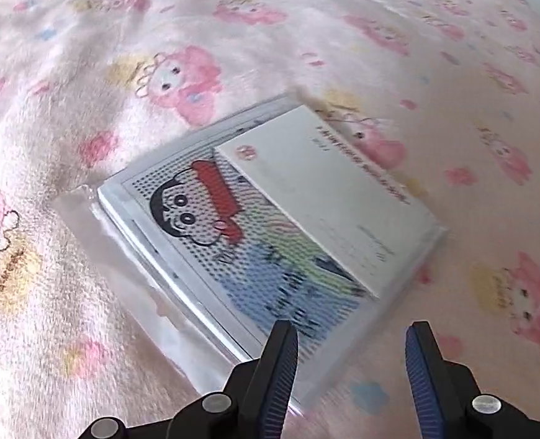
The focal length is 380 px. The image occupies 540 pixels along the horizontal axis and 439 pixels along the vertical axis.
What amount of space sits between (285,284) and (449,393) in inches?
5.28

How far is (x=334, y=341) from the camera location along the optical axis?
19.1cm

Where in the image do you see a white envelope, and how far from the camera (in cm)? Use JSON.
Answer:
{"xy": [332, 190], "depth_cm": 24.8}

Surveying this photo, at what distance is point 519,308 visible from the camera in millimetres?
237

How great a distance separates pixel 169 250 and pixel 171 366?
0.197 ft

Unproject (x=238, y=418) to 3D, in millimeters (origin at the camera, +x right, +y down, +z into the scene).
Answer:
(-9, 43, 75)

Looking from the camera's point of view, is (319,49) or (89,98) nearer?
(89,98)

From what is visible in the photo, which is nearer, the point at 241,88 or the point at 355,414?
the point at 355,414

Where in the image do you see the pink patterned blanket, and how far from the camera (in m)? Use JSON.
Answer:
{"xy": [40, 90], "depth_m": 0.249}

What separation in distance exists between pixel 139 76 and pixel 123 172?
0.346 feet

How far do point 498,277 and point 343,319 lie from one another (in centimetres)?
14.2

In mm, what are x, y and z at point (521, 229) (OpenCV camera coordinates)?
(224, 7, 288)

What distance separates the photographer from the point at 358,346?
0.197 m

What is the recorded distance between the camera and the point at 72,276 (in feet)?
0.596

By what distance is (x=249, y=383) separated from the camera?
8.7cm

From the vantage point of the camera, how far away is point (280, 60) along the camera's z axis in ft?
1.108

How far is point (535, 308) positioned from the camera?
9.48 inches

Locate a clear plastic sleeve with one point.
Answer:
(226, 264)

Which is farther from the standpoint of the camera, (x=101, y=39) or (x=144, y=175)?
(x=101, y=39)

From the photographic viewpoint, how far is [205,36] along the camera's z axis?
33.1 centimetres
